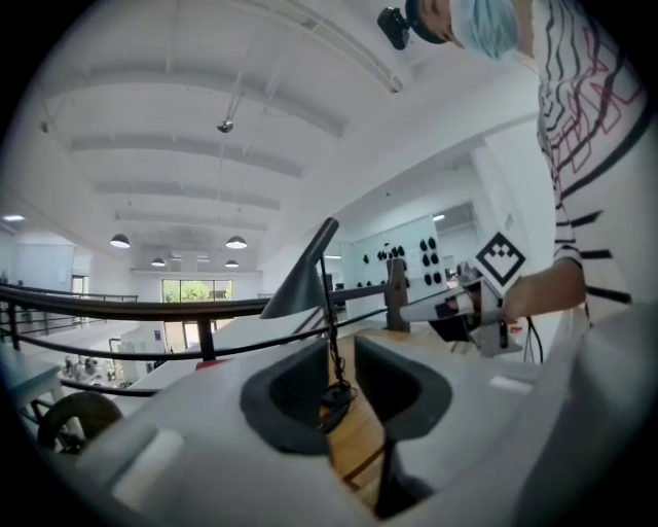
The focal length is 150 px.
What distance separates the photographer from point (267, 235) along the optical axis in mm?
5072

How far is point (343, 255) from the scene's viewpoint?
4257 mm

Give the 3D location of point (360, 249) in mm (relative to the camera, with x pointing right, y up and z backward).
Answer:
(746, 352, -4191)

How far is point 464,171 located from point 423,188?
2.867 ft

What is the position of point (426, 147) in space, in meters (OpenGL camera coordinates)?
(0.893, 1.104, -1.156)

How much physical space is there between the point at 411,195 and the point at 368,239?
4.979 ft

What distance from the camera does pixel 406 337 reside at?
0.733m

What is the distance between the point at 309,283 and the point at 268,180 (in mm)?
3627

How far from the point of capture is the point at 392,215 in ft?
11.035

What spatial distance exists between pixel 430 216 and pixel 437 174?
34.28 inches

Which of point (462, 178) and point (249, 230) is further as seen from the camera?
point (249, 230)

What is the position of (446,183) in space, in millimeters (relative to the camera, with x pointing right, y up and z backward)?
(2144, 1489, -2360)

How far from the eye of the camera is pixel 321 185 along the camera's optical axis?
255.0 cm

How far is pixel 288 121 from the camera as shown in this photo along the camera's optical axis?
6.035 ft

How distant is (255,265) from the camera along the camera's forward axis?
593.3 cm

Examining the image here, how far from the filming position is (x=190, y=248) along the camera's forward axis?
4290 millimetres

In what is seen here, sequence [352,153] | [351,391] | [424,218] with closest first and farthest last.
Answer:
[351,391]
[352,153]
[424,218]

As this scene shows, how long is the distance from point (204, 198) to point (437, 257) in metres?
5.273

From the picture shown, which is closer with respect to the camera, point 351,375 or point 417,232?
point 351,375

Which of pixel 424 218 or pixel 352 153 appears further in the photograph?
pixel 424 218

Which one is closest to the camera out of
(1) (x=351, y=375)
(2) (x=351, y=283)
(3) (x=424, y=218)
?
(1) (x=351, y=375)

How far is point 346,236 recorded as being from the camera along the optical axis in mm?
4321

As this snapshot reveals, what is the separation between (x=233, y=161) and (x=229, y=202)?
1.401 m
